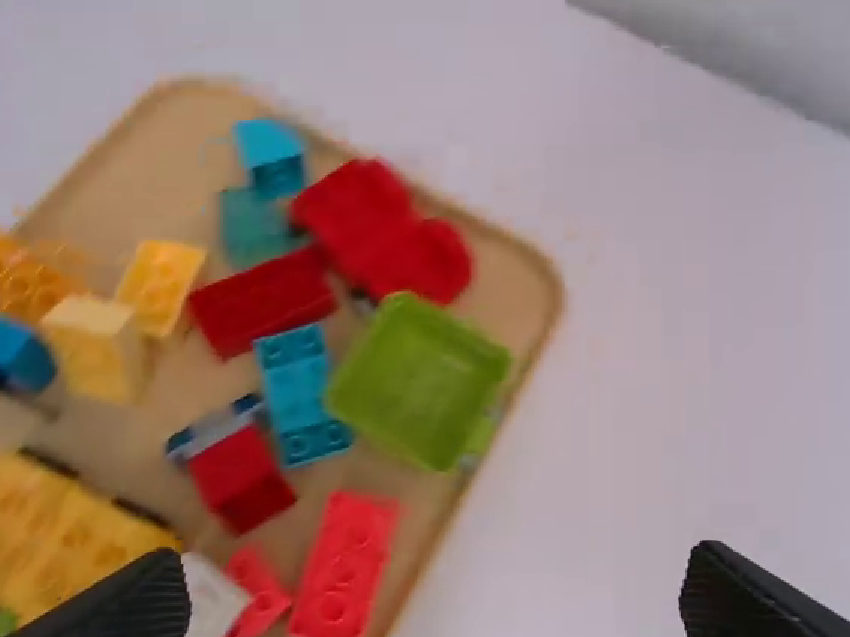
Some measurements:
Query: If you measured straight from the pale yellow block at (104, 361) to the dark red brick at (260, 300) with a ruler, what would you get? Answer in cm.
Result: Around 8 centimetres, point to point.
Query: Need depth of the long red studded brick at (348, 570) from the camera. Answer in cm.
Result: Somewhere near 26 centimetres.
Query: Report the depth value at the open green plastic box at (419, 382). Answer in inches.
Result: That's 11 inches.
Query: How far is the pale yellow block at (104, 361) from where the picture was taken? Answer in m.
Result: About 0.27 metres.
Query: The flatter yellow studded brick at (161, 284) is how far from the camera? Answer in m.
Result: The camera is 0.29 metres from the flatter yellow studded brick at (161, 284).
